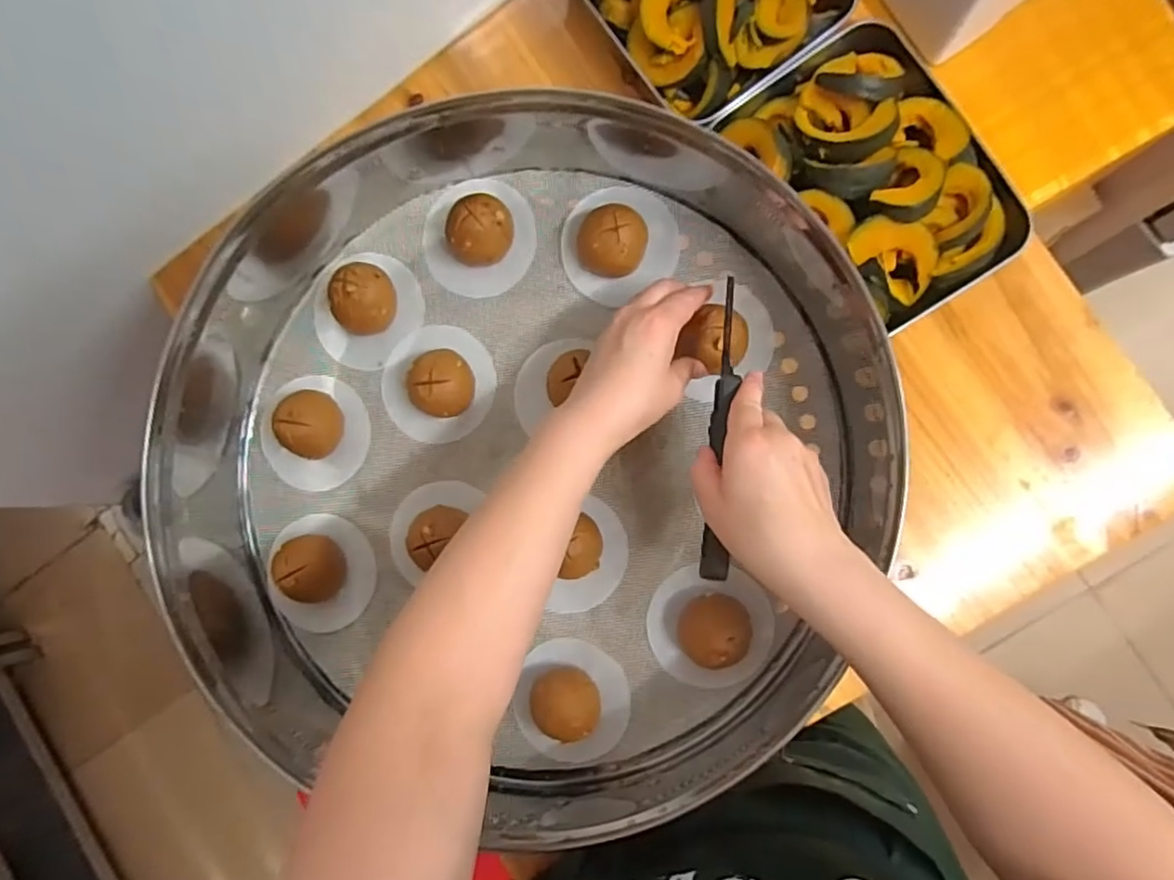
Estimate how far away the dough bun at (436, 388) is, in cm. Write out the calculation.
Opposite edges: (404, 383), (476, 383)
Actual span ≈ 5.8 cm
Span in pixels = 476 - 404 = 72 px
Focal length ≈ 600 px
Depth = focal length * actual span / span in pixels = 600 * 5.8 / 72 = 48.3 cm
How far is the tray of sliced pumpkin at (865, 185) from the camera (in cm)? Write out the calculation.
Opposite edges: (797, 65), (967, 287)
Actual span ≈ 25.0 cm
Span in pixels = sqrt((967 - 797)^2 + (287 - 65)^2) = 280 px
Depth = focal length * actual span / span in pixels = 600 * 25.0 / 280 = 53.6 cm
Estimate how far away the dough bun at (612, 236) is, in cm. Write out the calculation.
Opposite edges: (612, 203), (612, 279)
Actual span ≈ 6.0 cm
Span in pixels = 279 - 203 = 76 px
Depth = focal length * actual span / span in pixels = 600 * 6.0 / 76 = 47.4 cm
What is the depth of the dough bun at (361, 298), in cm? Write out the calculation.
Opposite edges: (361, 261), (361, 336)
Actual span ≈ 6.1 cm
Span in pixels = 336 - 261 = 75 px
Depth = focal length * actual span / span in pixels = 600 * 6.1 / 75 = 48.8 cm
